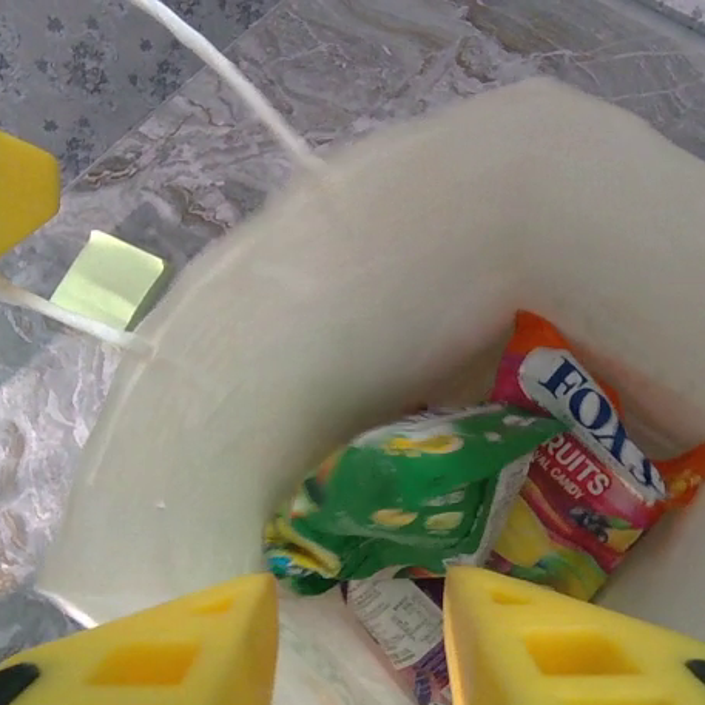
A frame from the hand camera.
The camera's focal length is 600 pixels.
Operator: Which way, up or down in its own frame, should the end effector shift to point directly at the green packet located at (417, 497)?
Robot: Down.
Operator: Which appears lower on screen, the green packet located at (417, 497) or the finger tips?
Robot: The finger tips.
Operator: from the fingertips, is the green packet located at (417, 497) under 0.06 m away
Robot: No.
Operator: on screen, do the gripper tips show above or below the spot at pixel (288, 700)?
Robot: Above.
